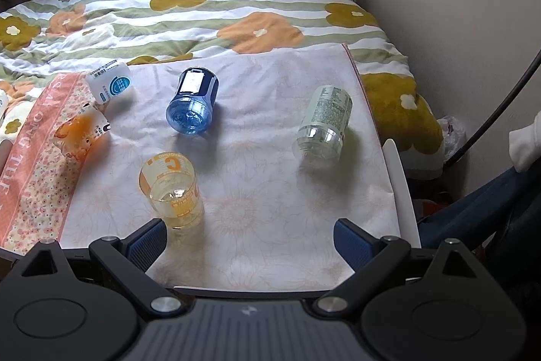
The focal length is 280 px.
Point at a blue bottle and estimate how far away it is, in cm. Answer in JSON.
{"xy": [190, 109], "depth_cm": 37.3}
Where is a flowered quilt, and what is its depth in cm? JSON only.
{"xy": [21, 47], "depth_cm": 90.1}
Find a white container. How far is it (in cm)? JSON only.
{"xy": [110, 79], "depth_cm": 42.3}
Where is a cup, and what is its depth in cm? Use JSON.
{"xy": [167, 177], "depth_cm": 27.9}
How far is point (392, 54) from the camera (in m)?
0.74
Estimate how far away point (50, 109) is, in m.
0.45
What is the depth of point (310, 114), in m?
0.36
